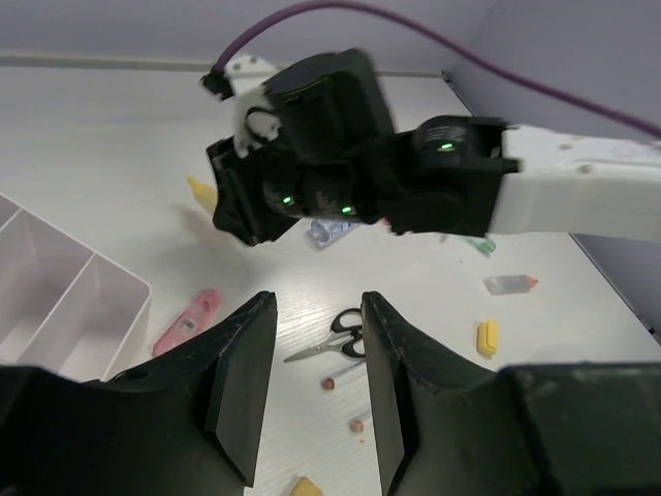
After a vertical cut through the gripper's center, which piece, right or left, should I keep to get rid of the yellow eraser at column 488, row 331?
left
If the gripper moved a little to the left in this view, would it get closer to the yellow eraser?
no
